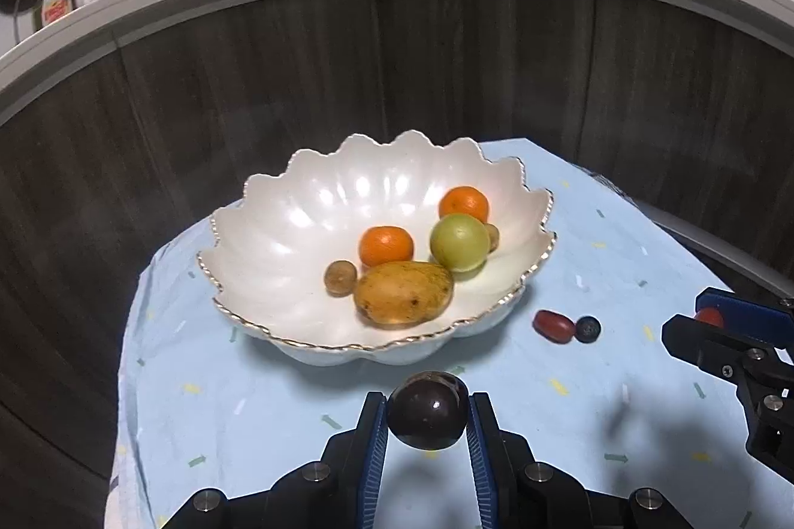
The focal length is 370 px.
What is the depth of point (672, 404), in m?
0.21
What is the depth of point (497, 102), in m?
0.51
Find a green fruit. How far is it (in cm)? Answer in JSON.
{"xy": [459, 238], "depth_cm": 27.5}
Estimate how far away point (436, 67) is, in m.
0.53
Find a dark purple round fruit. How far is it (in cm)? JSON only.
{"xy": [429, 409], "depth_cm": 10.9}
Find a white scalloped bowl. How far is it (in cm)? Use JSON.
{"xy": [299, 220], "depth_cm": 34.7}
